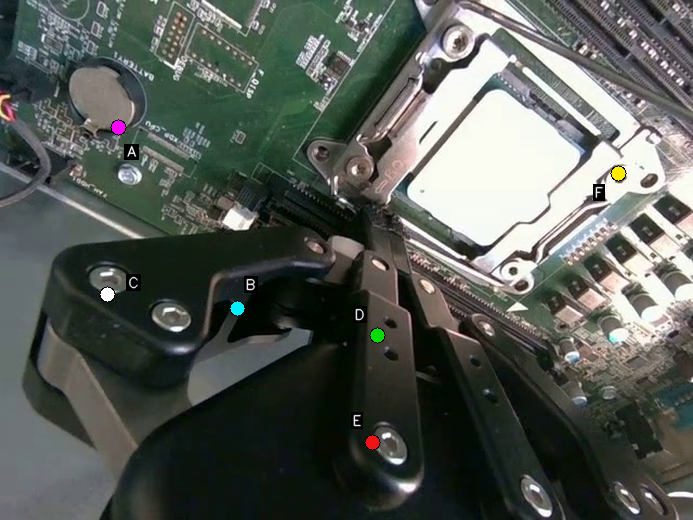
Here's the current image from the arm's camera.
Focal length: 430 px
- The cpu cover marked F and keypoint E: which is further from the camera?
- the cpu cover marked F
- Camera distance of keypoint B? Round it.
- 10cm
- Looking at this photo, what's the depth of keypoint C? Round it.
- 7cm
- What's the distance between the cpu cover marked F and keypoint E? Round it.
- 12cm
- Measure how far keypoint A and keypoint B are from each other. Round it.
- 8cm
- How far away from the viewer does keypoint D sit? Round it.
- 9cm
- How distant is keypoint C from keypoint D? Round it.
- 5cm
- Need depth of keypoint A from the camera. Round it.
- 14cm
